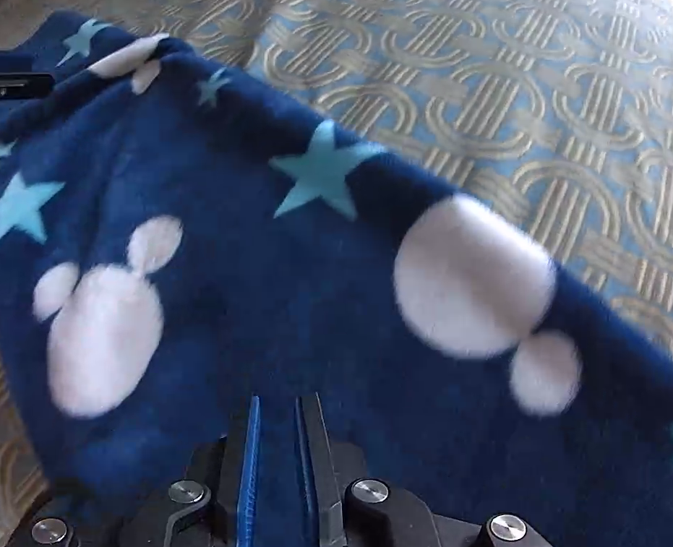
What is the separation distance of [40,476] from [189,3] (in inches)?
15.50

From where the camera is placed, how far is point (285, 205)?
19.7cm

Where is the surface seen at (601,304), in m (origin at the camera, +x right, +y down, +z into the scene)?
(0.104, 0.011, 0.152)

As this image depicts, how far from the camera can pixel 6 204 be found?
19.7cm

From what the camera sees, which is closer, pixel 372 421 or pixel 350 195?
pixel 372 421

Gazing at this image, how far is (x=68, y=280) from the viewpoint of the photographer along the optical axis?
18.2 centimetres

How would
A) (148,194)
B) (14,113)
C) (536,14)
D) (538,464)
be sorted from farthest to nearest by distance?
(536,14) > (14,113) > (148,194) > (538,464)

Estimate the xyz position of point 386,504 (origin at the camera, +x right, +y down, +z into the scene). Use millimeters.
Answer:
(10, 43, 75)

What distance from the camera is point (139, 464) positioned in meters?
0.14

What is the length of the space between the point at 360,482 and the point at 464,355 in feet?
0.28

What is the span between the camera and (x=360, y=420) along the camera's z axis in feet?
0.49

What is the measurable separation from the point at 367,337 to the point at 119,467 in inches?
4.20

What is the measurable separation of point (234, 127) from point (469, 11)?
224mm

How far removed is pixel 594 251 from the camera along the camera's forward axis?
0.20 meters

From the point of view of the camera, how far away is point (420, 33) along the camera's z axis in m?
0.29

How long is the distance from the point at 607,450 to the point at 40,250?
10.46 inches

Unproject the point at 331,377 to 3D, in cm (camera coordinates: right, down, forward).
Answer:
(-0.1, 3.8, 15.9)

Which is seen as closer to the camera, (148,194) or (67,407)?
(67,407)

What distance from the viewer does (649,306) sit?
17.9 centimetres

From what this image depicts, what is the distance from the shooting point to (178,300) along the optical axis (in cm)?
17.9

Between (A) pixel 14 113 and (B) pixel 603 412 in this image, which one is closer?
(B) pixel 603 412

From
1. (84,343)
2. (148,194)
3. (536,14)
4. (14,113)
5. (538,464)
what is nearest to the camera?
(538,464)

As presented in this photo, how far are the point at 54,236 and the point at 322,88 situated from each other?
0.18m
